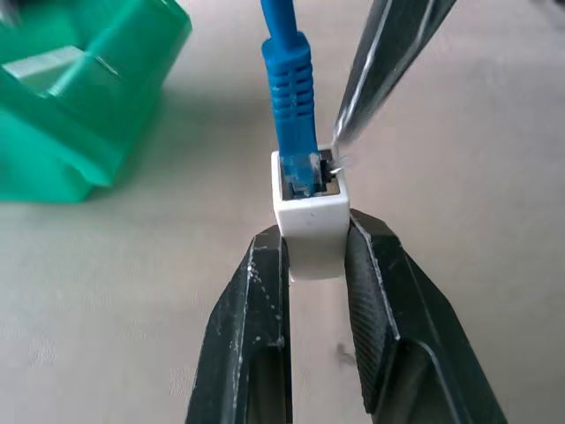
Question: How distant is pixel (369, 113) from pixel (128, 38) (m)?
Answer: 0.12

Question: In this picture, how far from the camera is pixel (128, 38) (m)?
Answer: 0.14

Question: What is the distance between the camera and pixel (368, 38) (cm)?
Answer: 7

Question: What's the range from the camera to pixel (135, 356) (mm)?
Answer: 99

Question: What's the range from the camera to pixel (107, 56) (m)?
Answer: 0.13

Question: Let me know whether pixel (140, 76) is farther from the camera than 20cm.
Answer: No.

